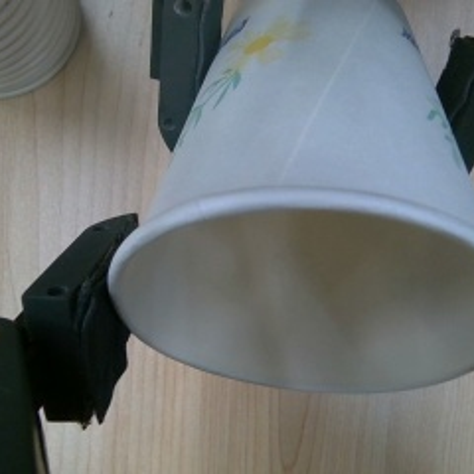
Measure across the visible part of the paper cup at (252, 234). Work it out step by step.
Physical span ≈ 6.2 cm
Edge pixels: (113, 298), (453, 144)
Span in pixels = √((453 − 113)² + (298 − 144)²) = 373 px
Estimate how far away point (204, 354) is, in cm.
9.2
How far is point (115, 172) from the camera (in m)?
0.188
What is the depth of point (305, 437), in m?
0.196
